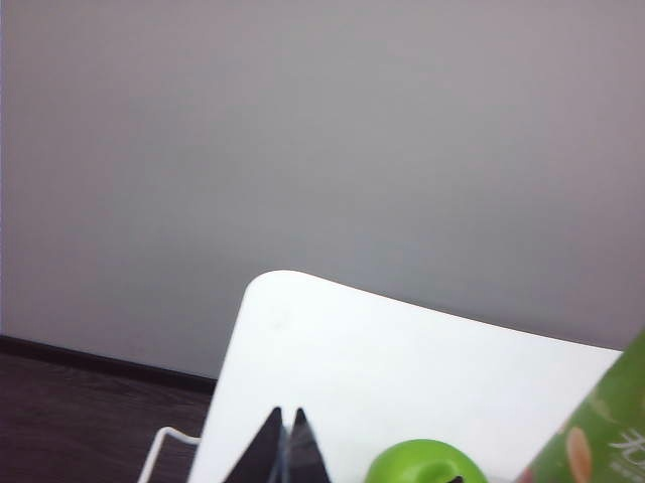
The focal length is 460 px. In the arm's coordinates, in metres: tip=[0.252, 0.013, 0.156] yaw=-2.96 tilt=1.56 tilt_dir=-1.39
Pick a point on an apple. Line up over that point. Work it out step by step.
Apple: pixel (417, 460)
Spot straight below the gripper: below the picture
Offset right in the picture: about 0.089 m
Offset up in the picture: about 0.109 m
Picture right, in the arm's axes = (cos(yaw), sin(yaw)) = (cos(-2.96), sin(-2.96)) = (-0.984, -0.181)
Picture up, in the arm's axes = (-sin(yaw), cos(yaw)) = (0.181, -0.984)
Move = offset right * picture right + offset up * picture up = 0.089 * (-0.984, -0.181) + 0.109 * (0.181, -0.984) = (-0.068, -0.123) m
Goal = tip + move = (0.252, 0.013) + (-0.068, -0.123) = (0.184, -0.110) m
Length of the move = sqrt((-0.068)^2 + (-0.123)^2) = 0.141 m
Lined up before moving (within 0.02 m)? 0.141 >= 0.02, so no
